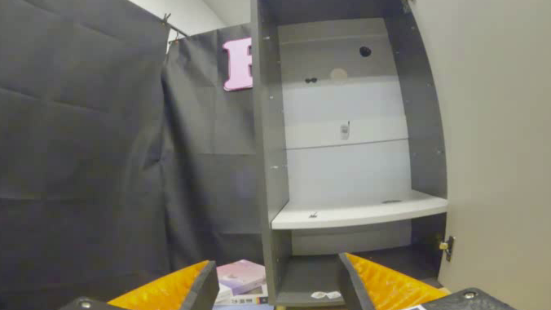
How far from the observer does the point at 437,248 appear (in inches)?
19.89

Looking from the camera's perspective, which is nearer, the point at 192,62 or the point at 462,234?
the point at 462,234

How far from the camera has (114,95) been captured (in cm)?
103.2

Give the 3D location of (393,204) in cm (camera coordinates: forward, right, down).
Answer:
(57.4, 28.1, 14.2)

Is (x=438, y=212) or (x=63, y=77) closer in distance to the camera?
(x=438, y=212)

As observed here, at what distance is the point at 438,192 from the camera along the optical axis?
1.743ft

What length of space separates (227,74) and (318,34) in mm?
675

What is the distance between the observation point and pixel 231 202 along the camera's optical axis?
1.200m

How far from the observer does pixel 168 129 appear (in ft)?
4.259

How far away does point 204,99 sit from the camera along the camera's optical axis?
1.305 metres

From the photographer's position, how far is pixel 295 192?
0.809 m

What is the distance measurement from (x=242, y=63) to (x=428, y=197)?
1166mm

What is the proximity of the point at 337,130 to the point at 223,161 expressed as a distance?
0.639 meters

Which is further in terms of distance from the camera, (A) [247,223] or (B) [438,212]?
(A) [247,223]

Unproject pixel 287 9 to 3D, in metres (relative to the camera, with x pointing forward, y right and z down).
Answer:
(0.670, 0.040, -0.493)

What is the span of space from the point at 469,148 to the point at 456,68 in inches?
6.66

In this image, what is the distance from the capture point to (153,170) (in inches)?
48.12

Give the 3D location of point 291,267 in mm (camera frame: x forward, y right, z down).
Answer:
(705, 48, 378)

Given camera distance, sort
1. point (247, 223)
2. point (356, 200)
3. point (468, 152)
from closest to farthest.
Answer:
point (468, 152), point (356, 200), point (247, 223)

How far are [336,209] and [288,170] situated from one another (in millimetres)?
246

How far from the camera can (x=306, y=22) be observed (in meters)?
0.789

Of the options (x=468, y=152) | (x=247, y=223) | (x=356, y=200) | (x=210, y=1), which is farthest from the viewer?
(x=210, y=1)

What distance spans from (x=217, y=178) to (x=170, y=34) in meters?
1.176
